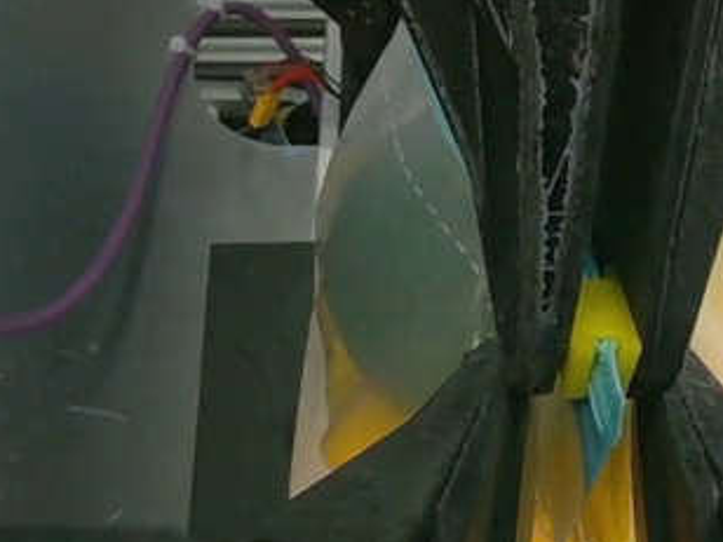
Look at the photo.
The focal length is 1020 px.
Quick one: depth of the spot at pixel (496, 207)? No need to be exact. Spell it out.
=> Five inches.
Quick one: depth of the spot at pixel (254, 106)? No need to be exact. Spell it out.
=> Nineteen inches.
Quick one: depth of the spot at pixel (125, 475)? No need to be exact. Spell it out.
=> Eighteen inches.
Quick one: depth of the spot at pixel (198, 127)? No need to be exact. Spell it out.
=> Twenty inches.
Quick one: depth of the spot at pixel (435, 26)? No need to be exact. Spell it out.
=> Five inches.
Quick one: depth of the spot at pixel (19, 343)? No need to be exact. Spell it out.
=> Nineteen inches.
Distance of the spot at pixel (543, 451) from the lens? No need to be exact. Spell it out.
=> Five inches.
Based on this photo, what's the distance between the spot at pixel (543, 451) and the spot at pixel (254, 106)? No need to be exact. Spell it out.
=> Fifteen inches.
